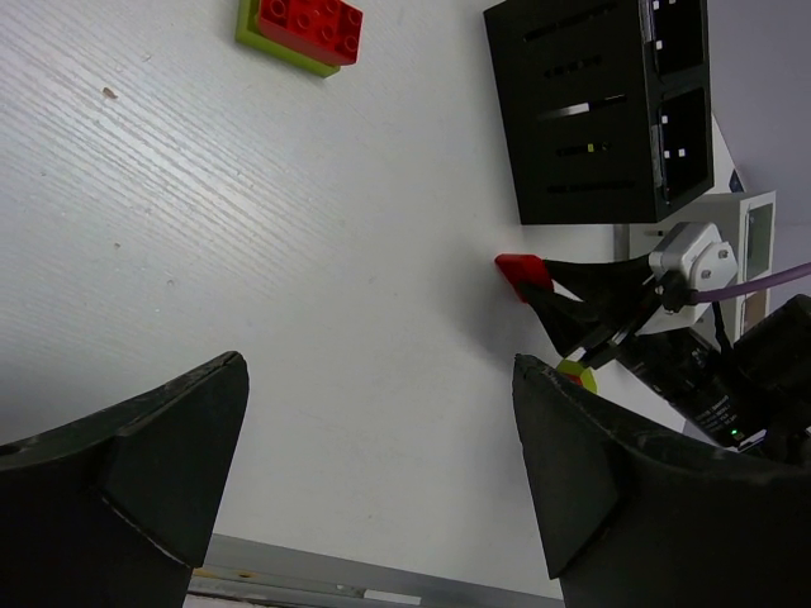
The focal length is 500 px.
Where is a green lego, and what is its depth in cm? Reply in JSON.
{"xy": [249, 34], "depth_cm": 28.8}
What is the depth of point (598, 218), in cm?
41.3
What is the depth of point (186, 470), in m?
0.107
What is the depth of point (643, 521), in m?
0.070
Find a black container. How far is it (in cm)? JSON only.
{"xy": [603, 81], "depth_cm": 36.3}
